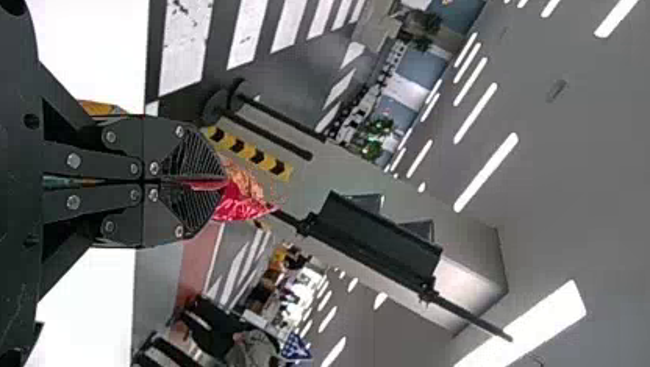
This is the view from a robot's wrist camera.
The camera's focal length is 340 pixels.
the depth at the spot at pixel (x=458, y=63)? In centimetres, please. 1147 cm
Between the spot at pixel (x=446, y=330) and the spot at pixel (x=266, y=260), which is nearer the lens? the spot at pixel (x=446, y=330)
What is the depth separation between the spot at pixel (x=308, y=205) and the spot at pixel (x=355, y=127), the farther of the two? In centimetres, please. 737 cm
Where along the depth axis is the spot at pixel (x=539, y=183), counting from the camera? In centimetres, please. 291 cm
Camera distance of the spot at pixel (x=432, y=350)? In centimetres, please. 325 cm
